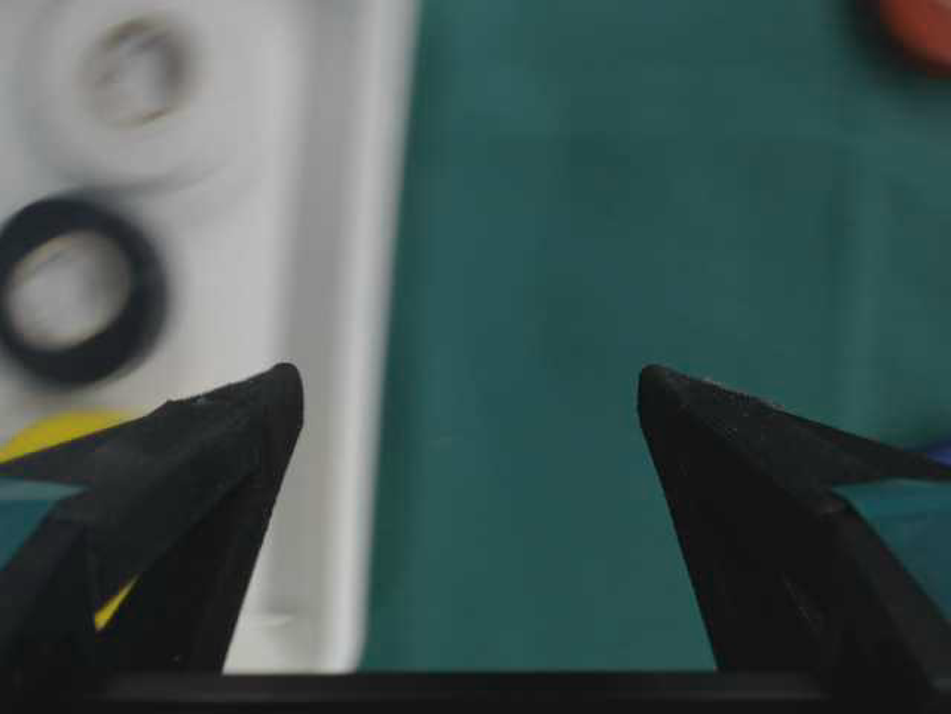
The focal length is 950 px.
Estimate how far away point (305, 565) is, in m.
0.350
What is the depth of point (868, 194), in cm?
34.4
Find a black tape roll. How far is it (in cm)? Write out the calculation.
Pixel: (86, 360)
Edges: (83, 198), (83, 383)
Apparent span = 383 − 198 = 185 px
Actual span ≈ 6.5 cm
Distance from the camera = focal length × actual span ÷ apparent span = 950 × 6.5 ÷ 185 = 33.4 cm
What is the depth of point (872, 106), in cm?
34.3
